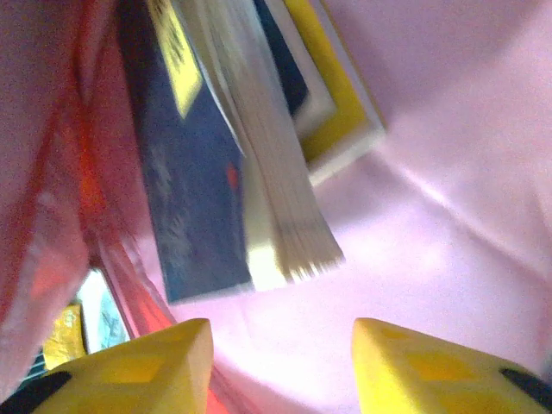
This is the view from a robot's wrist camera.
Prompt: Is point (464, 358) out past 5 centimetres from the camera?
Response: yes

Prompt: Which of point (364, 208) and point (516, 116) is at the greater distance from the camera?
Response: point (364, 208)

Prompt: Tell me: point (437, 57) or point (354, 274), which is nearer the camera?
Response: point (437, 57)

Prompt: Report the depth value at point (368, 168). Write numbers in words.
Response: fourteen centimetres

Prompt: Depth of point (192, 17) from the viewer? Write numbers in words.
Response: twelve centimetres

Prompt: Can you measure point (437, 57) to point (364, 208)? Write numbers in words.
Response: six centimetres

Prompt: For the log: distance between point (516, 116) and point (354, 274)? Write numbers in words.
Response: nine centimetres

